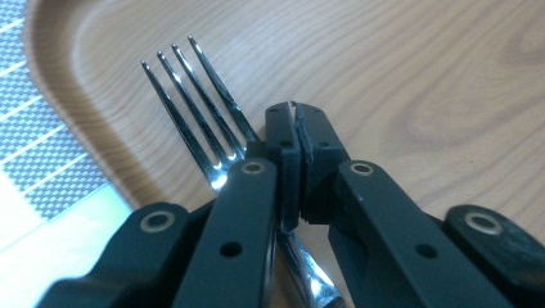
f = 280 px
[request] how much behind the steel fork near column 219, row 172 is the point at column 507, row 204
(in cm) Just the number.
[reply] 2
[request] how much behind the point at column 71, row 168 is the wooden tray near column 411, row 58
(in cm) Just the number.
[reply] 2
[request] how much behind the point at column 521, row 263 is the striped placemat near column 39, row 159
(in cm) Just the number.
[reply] 4
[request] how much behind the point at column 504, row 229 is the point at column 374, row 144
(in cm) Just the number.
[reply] 5
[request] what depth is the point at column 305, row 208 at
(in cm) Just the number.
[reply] 9
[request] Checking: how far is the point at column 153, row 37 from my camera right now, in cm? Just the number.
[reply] 10
